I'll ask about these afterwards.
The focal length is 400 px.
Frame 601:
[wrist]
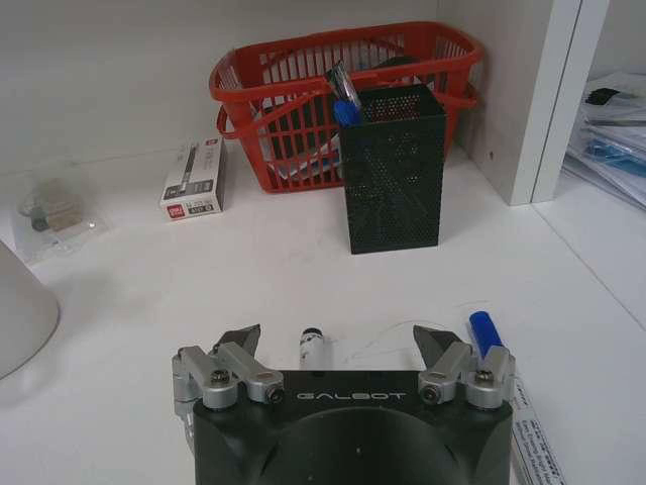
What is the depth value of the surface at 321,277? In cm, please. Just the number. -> 30.9
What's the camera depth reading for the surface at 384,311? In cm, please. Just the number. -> 27.5
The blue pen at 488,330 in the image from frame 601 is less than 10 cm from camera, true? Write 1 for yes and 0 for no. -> 0
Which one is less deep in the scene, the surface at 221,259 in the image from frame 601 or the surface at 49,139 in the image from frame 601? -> surface at 221,259 in the image from frame 601
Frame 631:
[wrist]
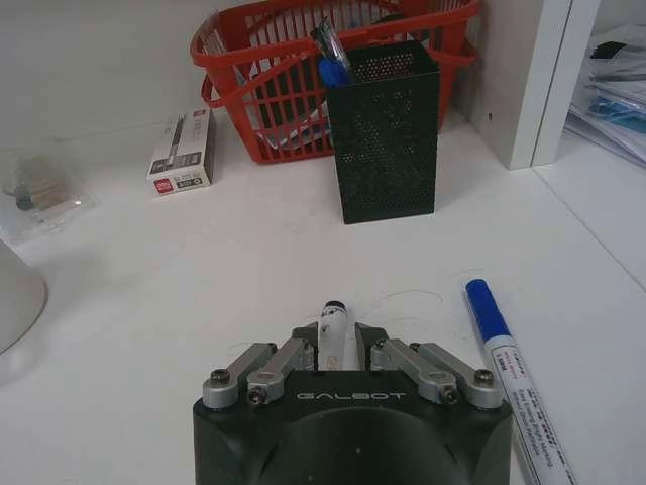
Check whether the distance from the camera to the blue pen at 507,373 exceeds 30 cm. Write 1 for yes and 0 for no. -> 0
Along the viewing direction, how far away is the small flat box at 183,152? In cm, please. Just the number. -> 39.9
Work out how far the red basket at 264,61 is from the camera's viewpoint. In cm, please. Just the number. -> 31.6
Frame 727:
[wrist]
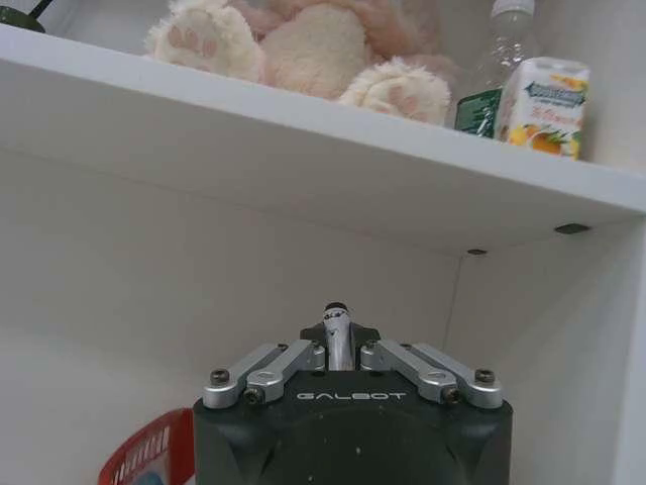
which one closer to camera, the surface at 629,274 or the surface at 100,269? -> surface at 629,274
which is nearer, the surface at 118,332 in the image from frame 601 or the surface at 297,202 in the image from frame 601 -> surface at 118,332 in the image from frame 601
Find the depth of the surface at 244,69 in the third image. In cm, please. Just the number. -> 22.2
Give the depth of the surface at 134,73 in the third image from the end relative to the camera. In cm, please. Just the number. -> 47.8
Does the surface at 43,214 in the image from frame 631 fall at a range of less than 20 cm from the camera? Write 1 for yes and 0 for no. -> 0
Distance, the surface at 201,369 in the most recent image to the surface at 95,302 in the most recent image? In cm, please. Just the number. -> 12.2
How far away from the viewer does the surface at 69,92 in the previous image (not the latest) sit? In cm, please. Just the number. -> 48.7
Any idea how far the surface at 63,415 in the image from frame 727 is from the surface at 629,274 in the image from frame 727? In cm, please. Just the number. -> 45.7
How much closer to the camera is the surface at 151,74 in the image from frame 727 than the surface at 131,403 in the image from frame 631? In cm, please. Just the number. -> 5.0
